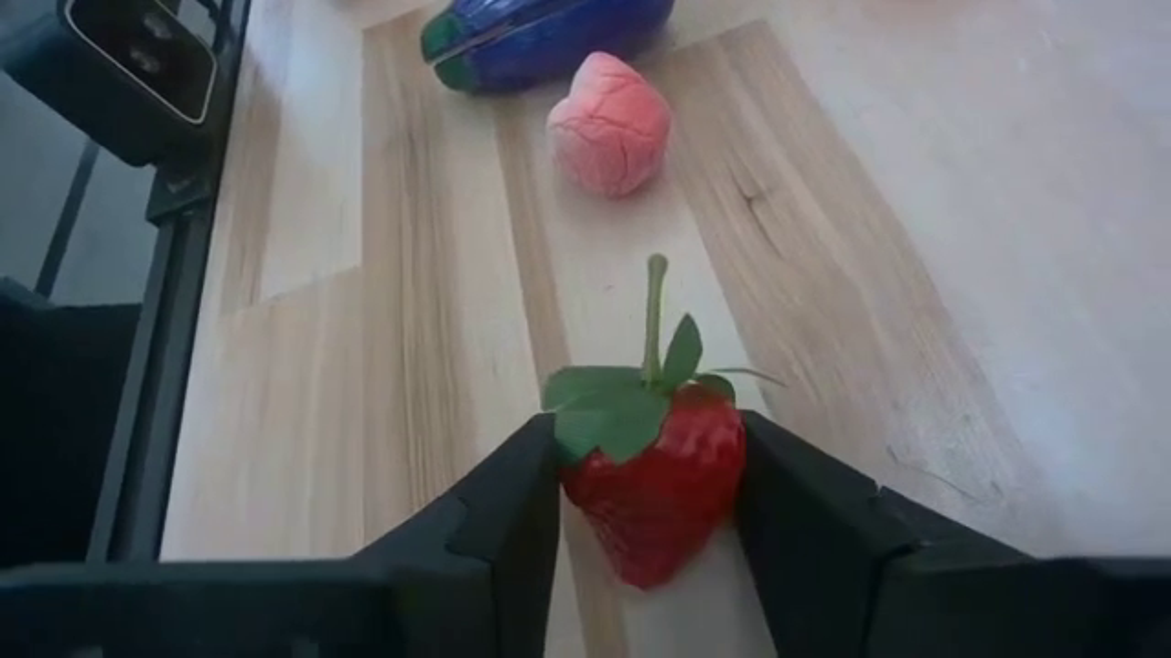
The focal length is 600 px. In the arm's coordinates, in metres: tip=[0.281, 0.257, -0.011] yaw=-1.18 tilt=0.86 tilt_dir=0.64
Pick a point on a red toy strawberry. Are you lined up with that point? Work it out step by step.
Red toy strawberry: at (648, 426)
Spot straight below the gripper: (645, 433)
Gap right in the image ≈ 0.003 m
Gap up in the image ≈ -0.004 m
Image right, in the arm's axes = (cos(yaw), sin(yaw)) = (cos(-1.18), sin(-1.18)) = (0.381, -0.925)
Image up, in the arm's axes = (-sin(yaw), cos(yaw)) = (0.925, 0.381)
Move = gap right * image right + gap up * image up = 0.003 * (0.381, -0.925) + (-0.004) * (0.925, 0.381) = (-0.003, -0.004) m
Target = tip + move = (0.281, 0.257) + (-0.003, -0.004) = (0.278, 0.253) m
Length of the move = sqrt((-0.003)^2 + (-0.004)^2) = 0.005 m
Lined up (within 0.02 m)? 0.005 < 0.02, so yes
